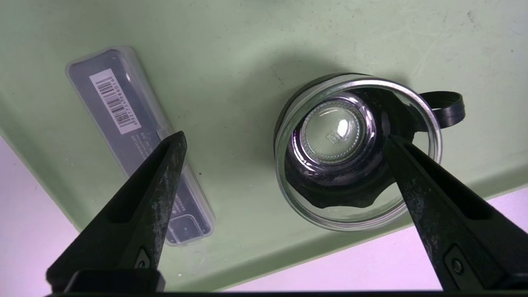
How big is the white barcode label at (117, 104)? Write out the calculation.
True span ≈ 3.4 cm
Edge pixels: (99, 72), (131, 130)
Span in pixels = √((131 - 99)² + (130 - 72)²) = 66 px
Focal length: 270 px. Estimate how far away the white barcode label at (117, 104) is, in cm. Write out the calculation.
Distance from the camera = focal length × true span / span in pixels = 270 × 3.4 / 66 = 13.9 cm
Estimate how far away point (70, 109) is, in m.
0.16
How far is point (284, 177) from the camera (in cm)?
12.6
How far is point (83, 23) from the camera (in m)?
0.14
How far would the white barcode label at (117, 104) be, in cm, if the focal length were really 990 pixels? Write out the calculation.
Distance from the camera = focal length × true span / span in pixels = 990 × 3.4 / 66 = 51.0 cm
